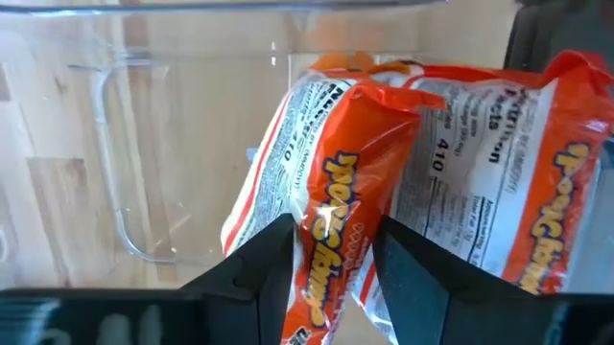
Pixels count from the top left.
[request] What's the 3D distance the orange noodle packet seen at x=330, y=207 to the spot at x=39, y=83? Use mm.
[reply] 229
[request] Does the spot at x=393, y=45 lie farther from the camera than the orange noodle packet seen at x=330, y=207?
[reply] yep
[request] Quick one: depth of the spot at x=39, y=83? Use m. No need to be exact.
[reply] 0.20
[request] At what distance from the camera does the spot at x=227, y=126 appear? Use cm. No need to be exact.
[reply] 20
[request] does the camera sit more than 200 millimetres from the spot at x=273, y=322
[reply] nope
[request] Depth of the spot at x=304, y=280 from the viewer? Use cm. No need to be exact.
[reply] 10
